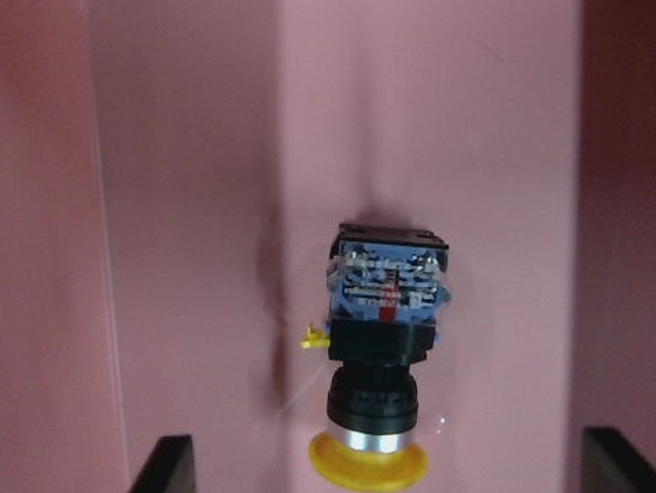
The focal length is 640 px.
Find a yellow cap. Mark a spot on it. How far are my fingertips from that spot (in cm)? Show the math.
Where the fingertips would meet: pixel (383, 446), depth ~ 16.0 cm
Yellow cap: pixel (358, 471), depth ~ 19.2 cm
Ahead = object depth - fingertip depth = 19.2 - 16.0 = 3.2 cm
Right of the fingertips ~ -0.5 cm
Down from the fingertips ~ 1.9 cm
Distance = sqrt(ahead**2 + right**2 + down**2) = sqrt(3.2**2 + (-0.5)**2 + 1.9**2) = 3.8 cm
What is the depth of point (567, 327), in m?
0.22
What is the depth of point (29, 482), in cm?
16.5
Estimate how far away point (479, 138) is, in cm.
20.8
